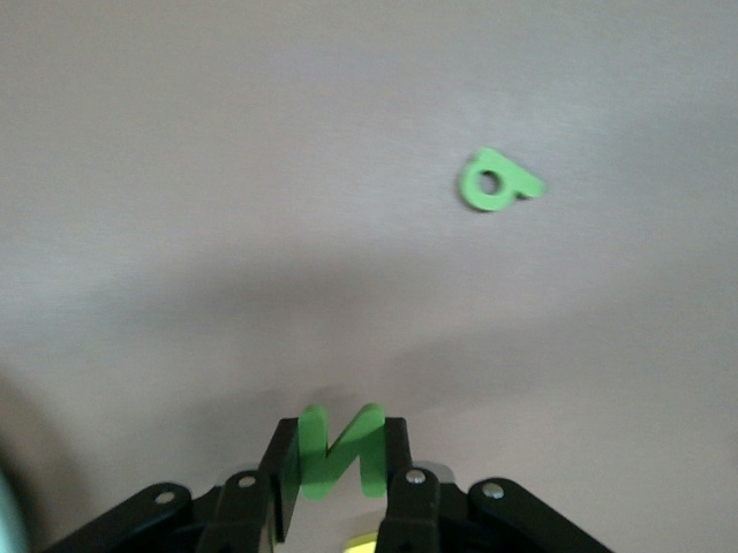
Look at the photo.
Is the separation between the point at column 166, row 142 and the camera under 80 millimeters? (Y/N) N
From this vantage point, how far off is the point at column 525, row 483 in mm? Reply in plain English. From the viewpoint of this photo, the point at column 525, row 483 is 213 millimeters away.
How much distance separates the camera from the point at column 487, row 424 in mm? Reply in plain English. The distance from the camera to the point at column 487, row 424 is 210 millimeters.
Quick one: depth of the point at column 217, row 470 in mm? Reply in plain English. The photo places the point at column 217, row 470 at a depth of 213 millimeters.
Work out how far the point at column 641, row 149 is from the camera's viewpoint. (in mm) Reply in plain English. The point at column 641, row 149 appears at a camera distance of 197 millimeters.
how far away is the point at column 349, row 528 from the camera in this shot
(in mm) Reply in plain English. The distance from the camera to the point at column 349, row 528 is 216 millimeters.
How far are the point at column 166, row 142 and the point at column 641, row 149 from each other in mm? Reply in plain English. As the crow flies, the point at column 166, row 142 to the point at column 641, row 149 is 211 millimeters.
